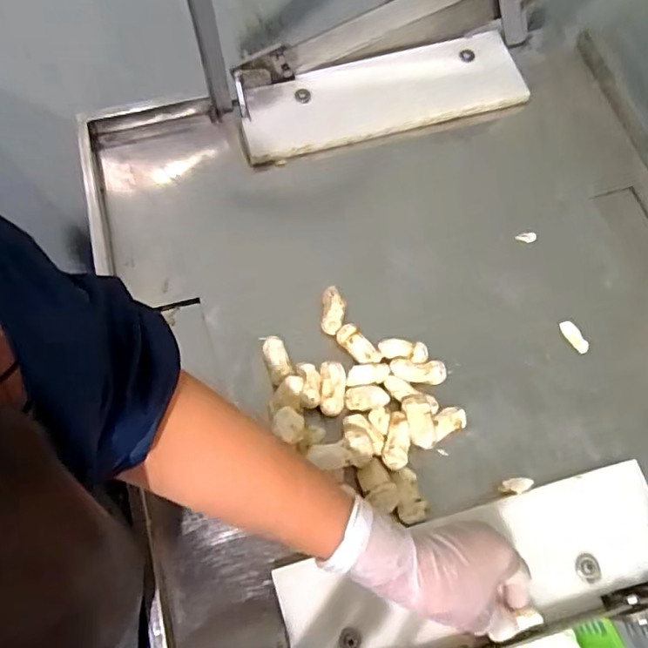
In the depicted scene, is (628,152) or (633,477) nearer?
(633,477)

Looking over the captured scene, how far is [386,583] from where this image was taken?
0.36m

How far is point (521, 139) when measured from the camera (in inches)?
24.75

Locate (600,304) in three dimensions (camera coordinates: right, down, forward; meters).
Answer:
(0.264, -0.019, 0.562)

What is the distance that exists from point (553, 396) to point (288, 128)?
1.251 feet

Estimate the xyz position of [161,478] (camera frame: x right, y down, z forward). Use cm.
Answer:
(-9.7, 9.2, 35.1)

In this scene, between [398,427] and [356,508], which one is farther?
[398,427]

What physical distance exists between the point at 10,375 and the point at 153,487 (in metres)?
0.15

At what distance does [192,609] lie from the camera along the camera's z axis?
1.522 ft

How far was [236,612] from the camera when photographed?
462 mm

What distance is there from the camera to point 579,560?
18.50 inches

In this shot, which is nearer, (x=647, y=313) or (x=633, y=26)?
(x=647, y=313)

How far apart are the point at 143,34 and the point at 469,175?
1.641ft

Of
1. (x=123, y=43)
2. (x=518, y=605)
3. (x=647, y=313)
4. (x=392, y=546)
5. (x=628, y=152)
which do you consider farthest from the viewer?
(x=123, y=43)

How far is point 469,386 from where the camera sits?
542mm

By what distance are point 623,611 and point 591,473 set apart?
0.348ft

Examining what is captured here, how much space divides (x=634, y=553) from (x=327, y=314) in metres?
0.32

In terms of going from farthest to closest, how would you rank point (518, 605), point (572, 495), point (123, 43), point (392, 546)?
point (123, 43) → point (572, 495) → point (518, 605) → point (392, 546)

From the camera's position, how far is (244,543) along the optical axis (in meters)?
0.48

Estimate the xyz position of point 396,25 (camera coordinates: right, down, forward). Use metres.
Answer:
(0.077, -0.317, 0.625)

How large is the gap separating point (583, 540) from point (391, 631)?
172mm

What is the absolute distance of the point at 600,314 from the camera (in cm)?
55.9

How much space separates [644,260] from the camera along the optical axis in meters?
0.58
